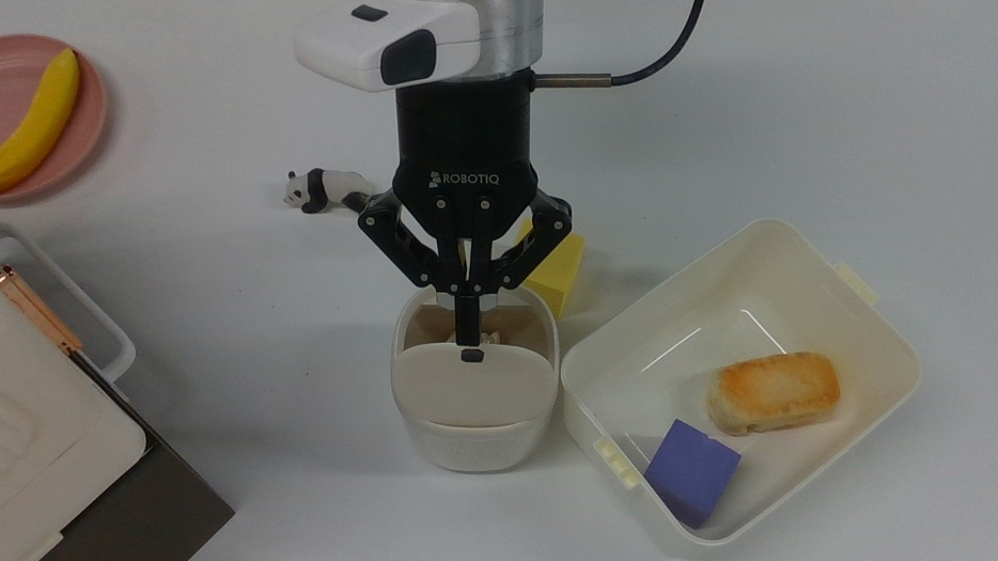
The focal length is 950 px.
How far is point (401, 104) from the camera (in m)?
0.52
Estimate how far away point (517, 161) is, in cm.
52.8
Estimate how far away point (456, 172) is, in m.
0.52
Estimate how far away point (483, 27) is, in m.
0.47
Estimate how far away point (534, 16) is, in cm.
49.1
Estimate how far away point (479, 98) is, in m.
0.50
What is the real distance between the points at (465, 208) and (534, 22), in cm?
11.5
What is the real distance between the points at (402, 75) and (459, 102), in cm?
4.5
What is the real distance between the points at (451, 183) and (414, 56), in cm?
10.1
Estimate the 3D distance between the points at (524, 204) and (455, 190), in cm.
4.0
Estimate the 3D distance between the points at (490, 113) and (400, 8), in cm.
7.3
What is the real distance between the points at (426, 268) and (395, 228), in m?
0.03
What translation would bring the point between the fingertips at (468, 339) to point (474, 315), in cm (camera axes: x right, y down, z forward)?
0.5, -1.6, -2.1
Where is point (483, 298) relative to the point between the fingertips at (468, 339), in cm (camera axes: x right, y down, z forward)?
1.0, -2.6, -2.3
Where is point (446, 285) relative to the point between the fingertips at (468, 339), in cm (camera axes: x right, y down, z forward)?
-1.2, -3.4, -3.2
